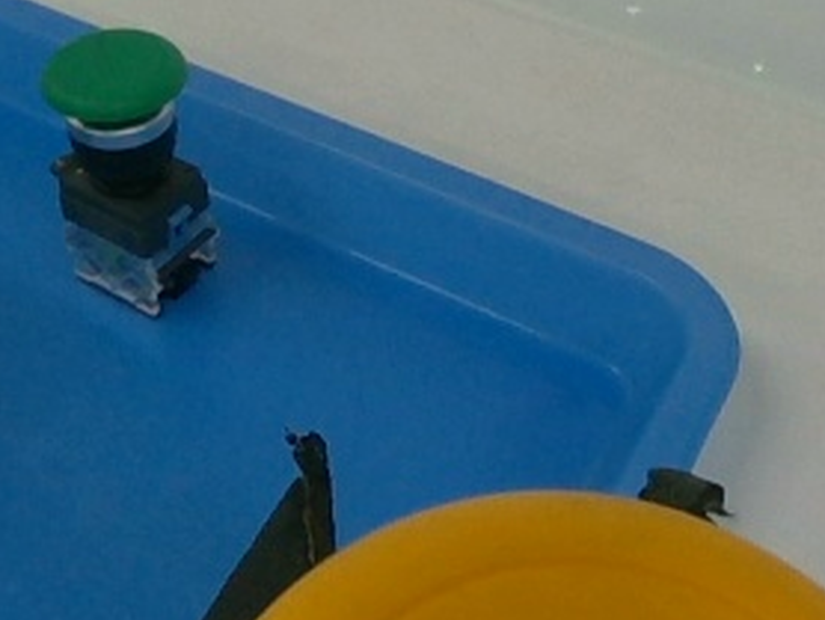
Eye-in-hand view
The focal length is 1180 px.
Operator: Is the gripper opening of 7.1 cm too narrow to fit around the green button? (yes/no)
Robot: no
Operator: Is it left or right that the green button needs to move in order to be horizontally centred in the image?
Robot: right
